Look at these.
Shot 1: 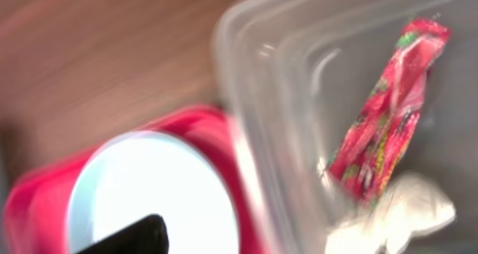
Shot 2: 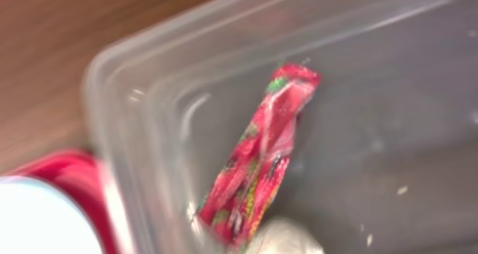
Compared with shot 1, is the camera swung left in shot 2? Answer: no
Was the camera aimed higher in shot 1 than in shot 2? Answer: no
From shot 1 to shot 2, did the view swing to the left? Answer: no
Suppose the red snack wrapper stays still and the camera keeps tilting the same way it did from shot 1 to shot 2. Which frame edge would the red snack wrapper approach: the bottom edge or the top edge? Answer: the bottom edge
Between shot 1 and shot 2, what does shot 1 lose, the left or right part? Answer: right
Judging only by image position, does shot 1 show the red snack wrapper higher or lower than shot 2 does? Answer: higher
